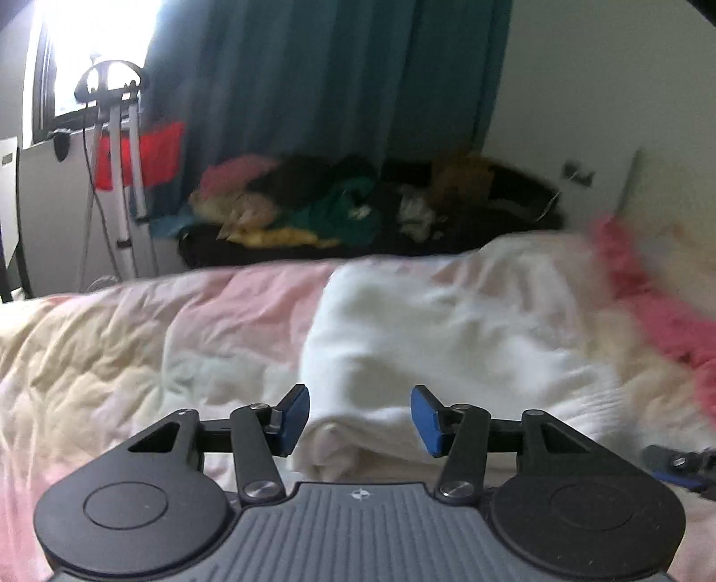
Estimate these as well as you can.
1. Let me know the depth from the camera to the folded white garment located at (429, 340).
33.7cm
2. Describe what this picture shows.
A black gripper is in front of a bed with a white cloth item lying on a pastel cover, with a heap of clothes, a curtain and a tripod-like stand in the background.
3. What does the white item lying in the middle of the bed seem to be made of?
Soft fabric
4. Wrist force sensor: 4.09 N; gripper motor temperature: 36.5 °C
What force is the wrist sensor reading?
The wrist force sensor reads 4.09 N.
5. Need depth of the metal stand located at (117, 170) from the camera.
64.9cm
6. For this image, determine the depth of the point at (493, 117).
155.9cm
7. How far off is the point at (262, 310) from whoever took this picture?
39.4cm
